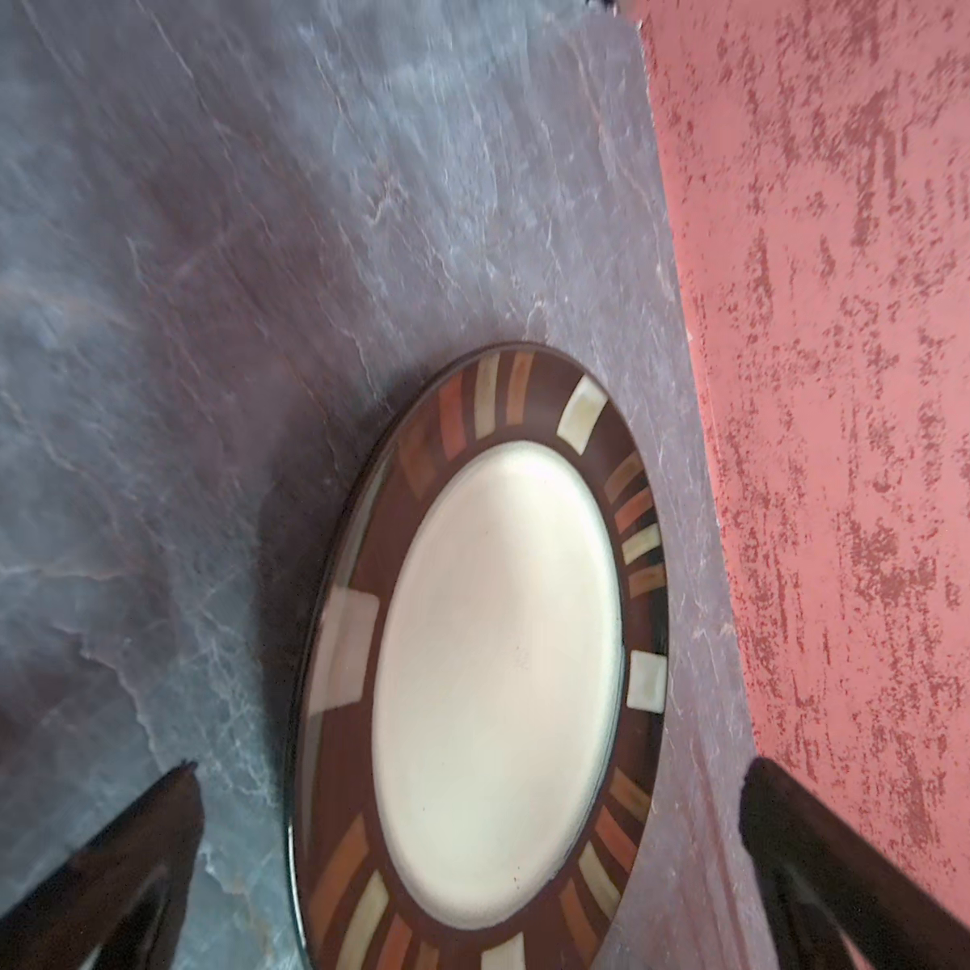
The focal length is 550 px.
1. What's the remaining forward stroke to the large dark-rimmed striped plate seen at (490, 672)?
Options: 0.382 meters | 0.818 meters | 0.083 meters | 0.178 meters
0.083 meters
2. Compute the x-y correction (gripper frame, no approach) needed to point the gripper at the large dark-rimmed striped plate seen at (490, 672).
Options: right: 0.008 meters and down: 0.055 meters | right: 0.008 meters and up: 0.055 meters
right: 0.008 meters and down: 0.055 meters
